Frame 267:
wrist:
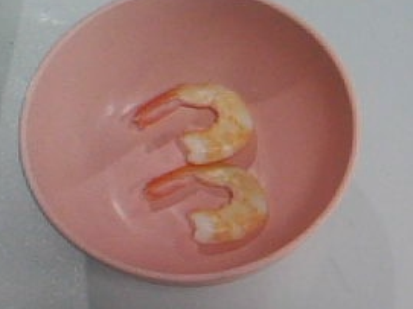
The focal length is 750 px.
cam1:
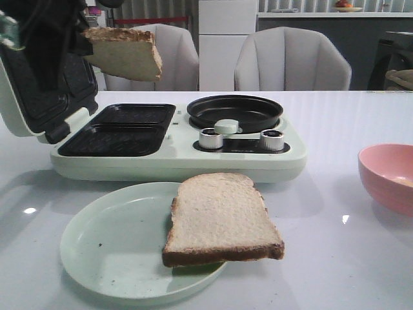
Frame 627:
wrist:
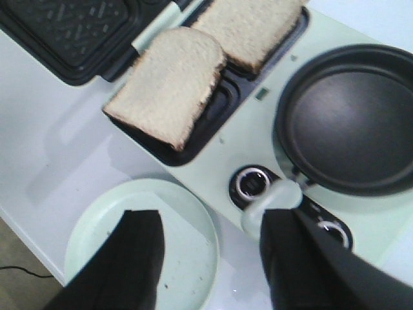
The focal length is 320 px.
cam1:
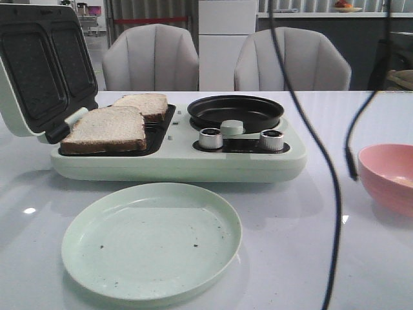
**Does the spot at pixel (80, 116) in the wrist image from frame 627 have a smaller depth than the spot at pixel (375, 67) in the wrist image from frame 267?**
no

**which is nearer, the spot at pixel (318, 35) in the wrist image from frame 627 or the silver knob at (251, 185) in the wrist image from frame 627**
the silver knob at (251, 185) in the wrist image from frame 627

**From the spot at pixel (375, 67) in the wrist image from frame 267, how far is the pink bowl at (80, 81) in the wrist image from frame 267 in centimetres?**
around 15 cm

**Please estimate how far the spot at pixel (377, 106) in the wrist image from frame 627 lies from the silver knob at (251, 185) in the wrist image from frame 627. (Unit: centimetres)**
around 16 cm

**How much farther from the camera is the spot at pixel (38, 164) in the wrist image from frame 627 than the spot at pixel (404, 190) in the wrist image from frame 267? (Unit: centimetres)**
10 cm

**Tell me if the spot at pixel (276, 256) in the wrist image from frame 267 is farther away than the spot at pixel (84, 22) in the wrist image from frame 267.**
no

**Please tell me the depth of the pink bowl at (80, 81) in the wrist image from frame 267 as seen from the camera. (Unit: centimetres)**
around 33 cm

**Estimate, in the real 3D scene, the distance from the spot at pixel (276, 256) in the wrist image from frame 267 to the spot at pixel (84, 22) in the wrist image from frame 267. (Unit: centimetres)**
around 13 cm

